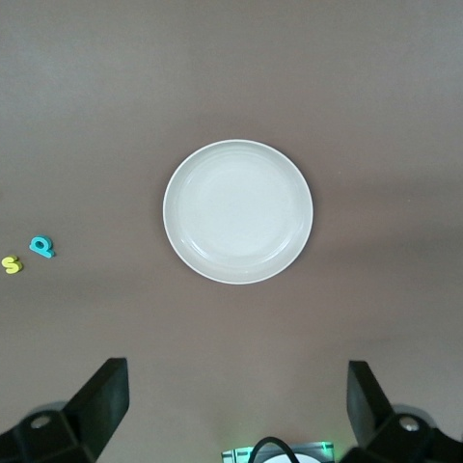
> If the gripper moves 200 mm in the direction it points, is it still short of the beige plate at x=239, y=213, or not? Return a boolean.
true
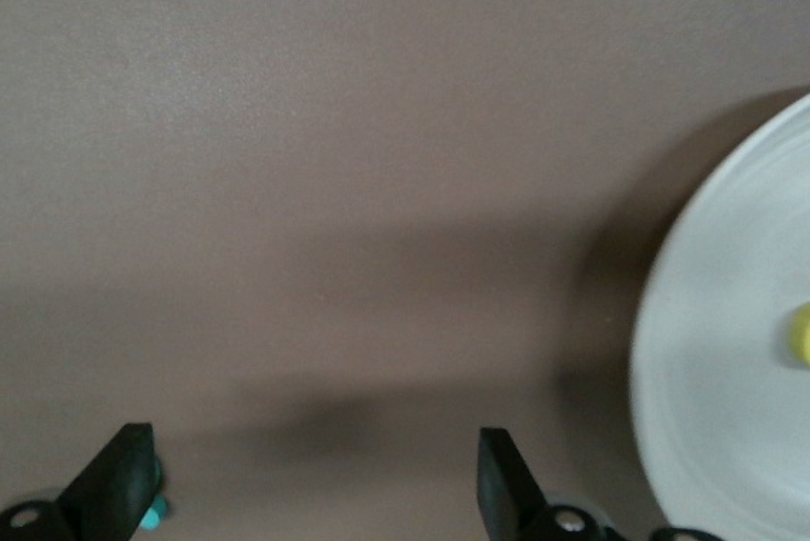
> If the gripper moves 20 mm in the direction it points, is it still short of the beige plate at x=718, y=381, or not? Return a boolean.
true
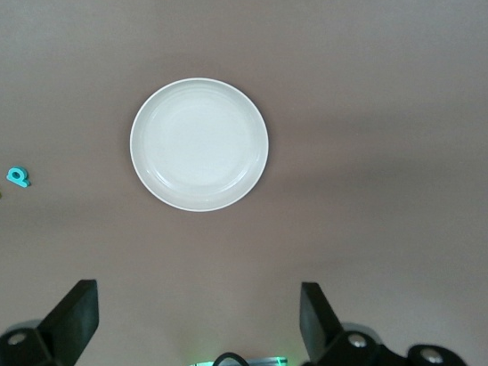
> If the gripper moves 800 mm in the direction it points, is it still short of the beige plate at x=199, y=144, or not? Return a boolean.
false
